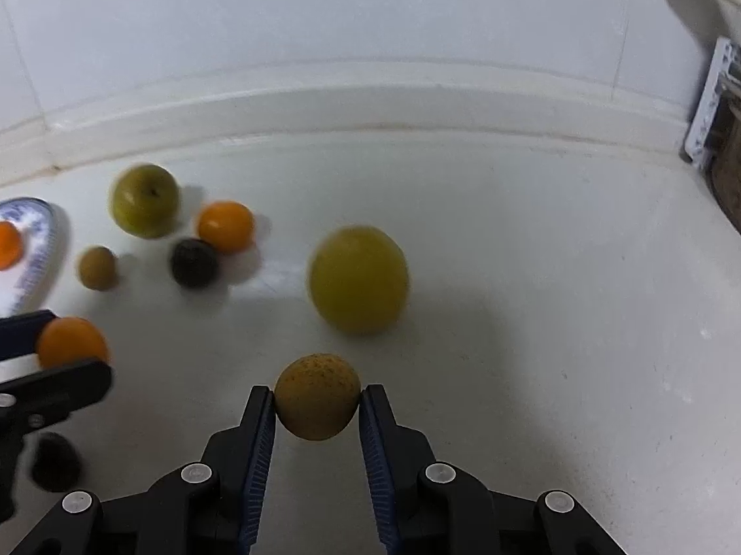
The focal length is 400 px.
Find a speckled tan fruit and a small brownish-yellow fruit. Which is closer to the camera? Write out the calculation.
Speckled tan fruit: at (316, 392), depth ≈ 11.3 cm
Small brownish-yellow fruit: at (98, 268), depth ≈ 21.8 cm
Compare the depths: 11.3 < 21.8
Closer: speckled tan fruit
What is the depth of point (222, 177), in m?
0.30
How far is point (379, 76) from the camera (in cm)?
30.5
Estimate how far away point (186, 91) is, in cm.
31.7
